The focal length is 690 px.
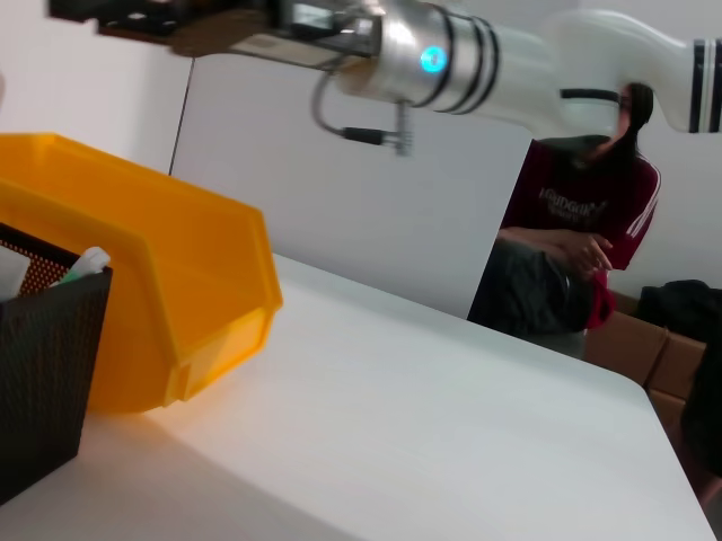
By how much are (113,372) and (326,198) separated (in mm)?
462

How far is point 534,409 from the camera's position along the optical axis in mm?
602

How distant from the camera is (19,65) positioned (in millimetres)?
558

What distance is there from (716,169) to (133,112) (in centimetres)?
249.0

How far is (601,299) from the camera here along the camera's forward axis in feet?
6.795

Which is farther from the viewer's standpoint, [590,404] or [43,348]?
[590,404]

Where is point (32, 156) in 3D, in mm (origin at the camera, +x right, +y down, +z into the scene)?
(-232, -85, 503)

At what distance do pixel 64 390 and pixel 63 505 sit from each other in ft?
0.182

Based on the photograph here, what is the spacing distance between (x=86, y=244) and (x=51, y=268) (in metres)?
0.030

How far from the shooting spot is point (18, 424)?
31.2 cm

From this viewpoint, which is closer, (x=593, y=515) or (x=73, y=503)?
(x=73, y=503)

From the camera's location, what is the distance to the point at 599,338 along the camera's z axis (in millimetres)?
2504

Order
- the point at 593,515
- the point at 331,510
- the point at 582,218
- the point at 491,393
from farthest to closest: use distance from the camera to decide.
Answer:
the point at 582,218, the point at 491,393, the point at 593,515, the point at 331,510

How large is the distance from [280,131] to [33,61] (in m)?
0.298

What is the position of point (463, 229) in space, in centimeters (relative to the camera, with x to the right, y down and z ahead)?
(12.8, -5.2, 80.1)

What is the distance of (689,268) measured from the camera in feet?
8.962

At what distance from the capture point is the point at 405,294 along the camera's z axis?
2.725 ft

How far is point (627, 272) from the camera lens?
2768 mm

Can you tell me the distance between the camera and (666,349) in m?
2.477

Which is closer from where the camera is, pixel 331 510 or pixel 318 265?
pixel 331 510

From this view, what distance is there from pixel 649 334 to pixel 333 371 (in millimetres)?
2198

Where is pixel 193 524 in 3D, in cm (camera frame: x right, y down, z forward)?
(-8.0, 12.6, 34.8)

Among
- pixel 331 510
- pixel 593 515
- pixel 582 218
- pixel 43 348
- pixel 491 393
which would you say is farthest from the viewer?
pixel 582 218
